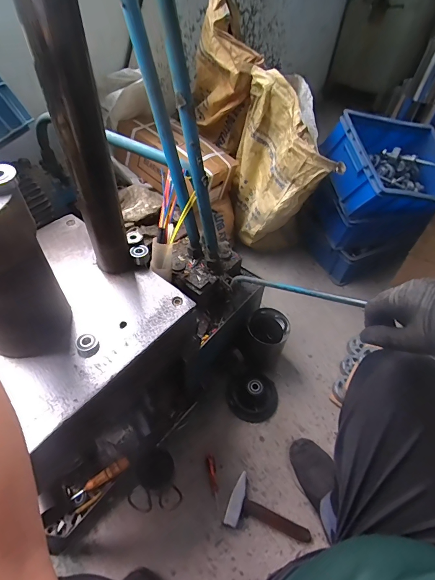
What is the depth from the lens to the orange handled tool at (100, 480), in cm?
77.4
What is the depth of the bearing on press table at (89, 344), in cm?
53.1
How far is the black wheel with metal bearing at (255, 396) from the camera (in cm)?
92.8
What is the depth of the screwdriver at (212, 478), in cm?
80.3
